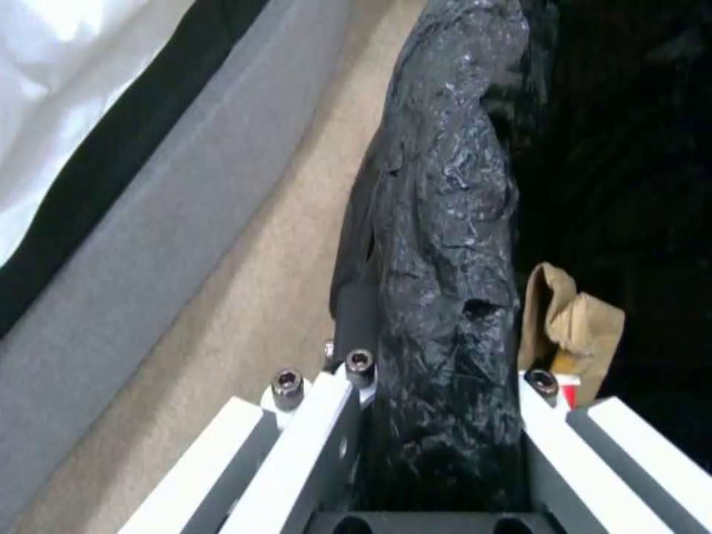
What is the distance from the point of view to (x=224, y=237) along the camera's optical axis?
1.863 feet

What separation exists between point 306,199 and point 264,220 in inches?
3.03

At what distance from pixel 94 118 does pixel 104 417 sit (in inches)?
12.63

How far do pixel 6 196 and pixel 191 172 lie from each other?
22.2 centimetres

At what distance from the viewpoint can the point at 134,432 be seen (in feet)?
1.57

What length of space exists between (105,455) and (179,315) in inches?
6.36

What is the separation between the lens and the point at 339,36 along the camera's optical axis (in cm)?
76.6

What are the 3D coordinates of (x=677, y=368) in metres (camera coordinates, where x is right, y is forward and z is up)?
(0.189, 0.213, -0.043)

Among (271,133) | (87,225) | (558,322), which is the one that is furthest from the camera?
(271,133)

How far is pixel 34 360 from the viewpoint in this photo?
14.88 inches

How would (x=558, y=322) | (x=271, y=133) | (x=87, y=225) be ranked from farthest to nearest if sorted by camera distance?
1. (x=271, y=133)
2. (x=87, y=225)
3. (x=558, y=322)

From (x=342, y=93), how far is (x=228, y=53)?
286 mm

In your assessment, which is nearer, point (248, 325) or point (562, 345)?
point (562, 345)

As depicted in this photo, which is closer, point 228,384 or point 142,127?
point 142,127

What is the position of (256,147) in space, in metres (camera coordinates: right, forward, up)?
(-0.160, 0.567, 0.145)

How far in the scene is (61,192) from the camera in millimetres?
336

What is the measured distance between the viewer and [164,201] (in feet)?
1.47

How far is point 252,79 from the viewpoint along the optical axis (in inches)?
20.42

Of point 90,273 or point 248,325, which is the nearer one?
point 90,273

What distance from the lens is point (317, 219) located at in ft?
2.00

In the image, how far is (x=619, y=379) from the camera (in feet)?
0.78

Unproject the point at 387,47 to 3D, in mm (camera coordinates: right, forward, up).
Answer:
(64, 798, 370)

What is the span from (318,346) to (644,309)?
380 mm
